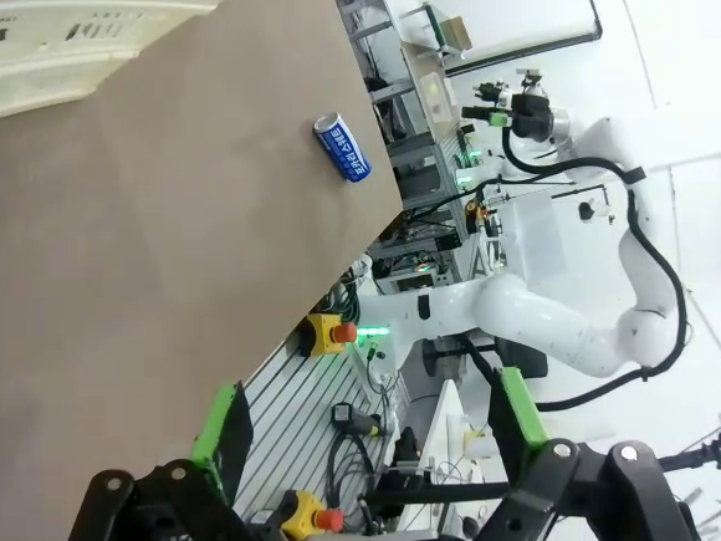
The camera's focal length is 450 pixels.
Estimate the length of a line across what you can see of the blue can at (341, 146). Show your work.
Real span ≈ 13.3 cm
Edges: (323, 117), (361, 178)
Span in pixels = √((361 − 323)² + (178 − 117)²) = 72 px
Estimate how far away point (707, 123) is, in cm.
302.4
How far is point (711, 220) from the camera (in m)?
3.300
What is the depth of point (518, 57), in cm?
352.9
